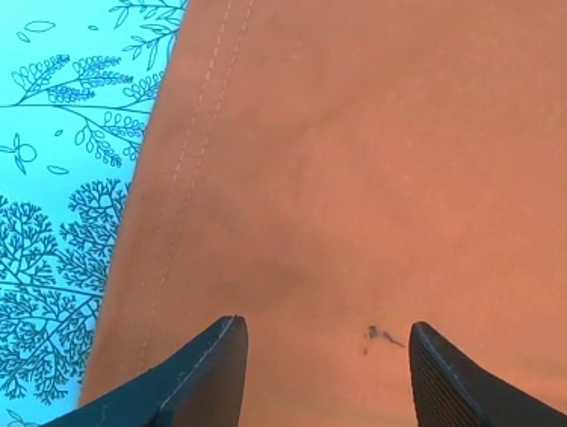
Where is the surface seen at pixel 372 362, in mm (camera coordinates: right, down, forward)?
(32, 54, 210)

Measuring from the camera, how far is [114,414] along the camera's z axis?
0.282ft

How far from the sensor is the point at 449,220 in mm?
204

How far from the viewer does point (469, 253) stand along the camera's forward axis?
205 millimetres

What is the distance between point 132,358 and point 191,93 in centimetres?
9.2

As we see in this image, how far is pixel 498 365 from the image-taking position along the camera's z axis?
8.29 inches

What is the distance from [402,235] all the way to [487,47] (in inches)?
2.70

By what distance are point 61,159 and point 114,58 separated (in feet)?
0.121

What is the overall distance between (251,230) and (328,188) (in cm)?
3.0

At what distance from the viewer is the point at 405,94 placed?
7.83 inches

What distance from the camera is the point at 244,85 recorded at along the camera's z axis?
0.197m

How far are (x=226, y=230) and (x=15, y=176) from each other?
7.0cm

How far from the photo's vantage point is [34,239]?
0.202 m

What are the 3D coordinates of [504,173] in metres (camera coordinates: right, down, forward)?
(0.077, -0.014, 0.202)

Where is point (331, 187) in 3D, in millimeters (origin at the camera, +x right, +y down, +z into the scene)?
(17, -9, 202)

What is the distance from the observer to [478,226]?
0.204m

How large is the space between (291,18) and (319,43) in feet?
0.039

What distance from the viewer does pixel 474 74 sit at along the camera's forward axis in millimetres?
198
